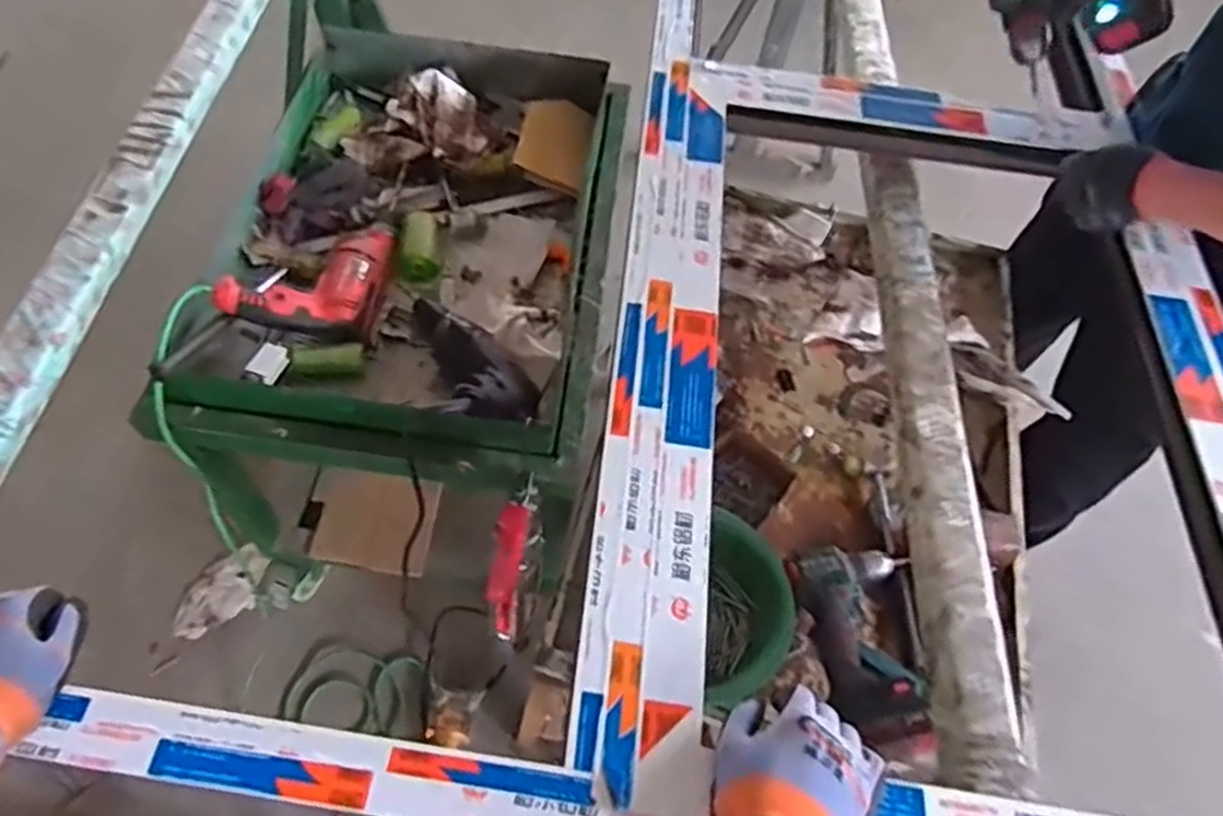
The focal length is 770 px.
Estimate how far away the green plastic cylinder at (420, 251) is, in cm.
105.5
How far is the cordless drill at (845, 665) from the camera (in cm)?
85.8
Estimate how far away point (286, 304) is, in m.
0.921
